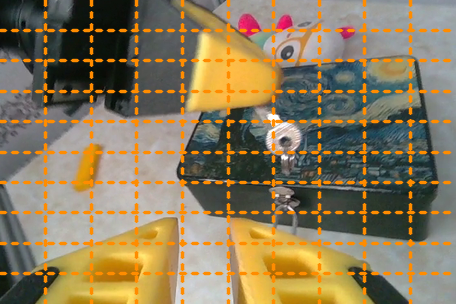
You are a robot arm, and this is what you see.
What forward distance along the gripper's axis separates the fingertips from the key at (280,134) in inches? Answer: 2.1 in
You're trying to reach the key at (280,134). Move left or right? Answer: right
